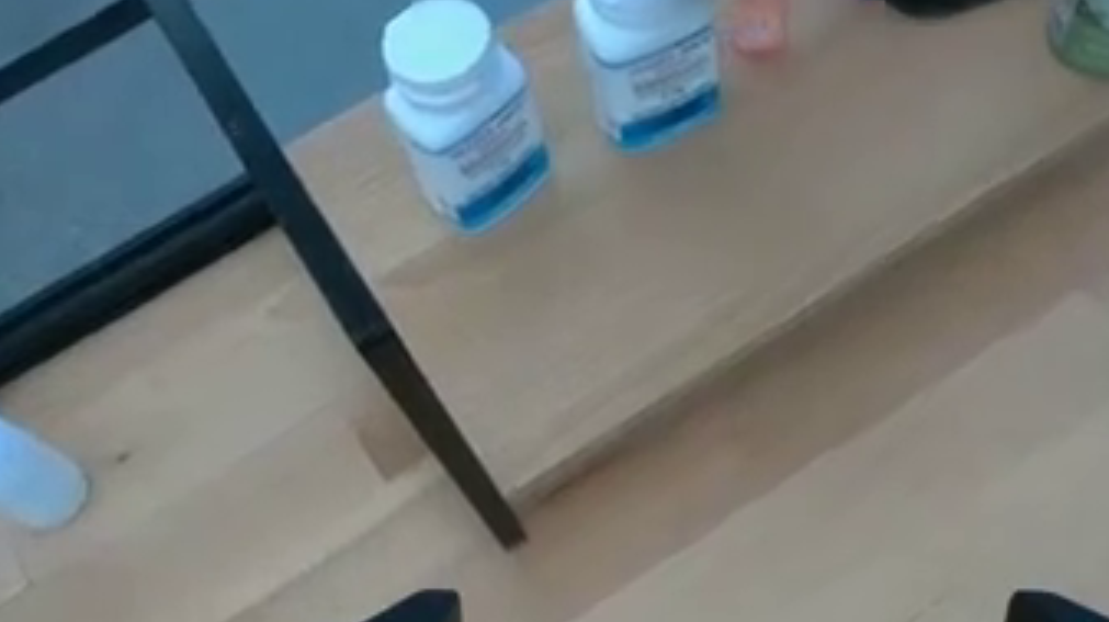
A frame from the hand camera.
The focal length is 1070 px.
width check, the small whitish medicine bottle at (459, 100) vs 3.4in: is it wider No.
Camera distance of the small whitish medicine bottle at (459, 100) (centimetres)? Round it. 37cm.
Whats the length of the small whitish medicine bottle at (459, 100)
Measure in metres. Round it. 0.09m.
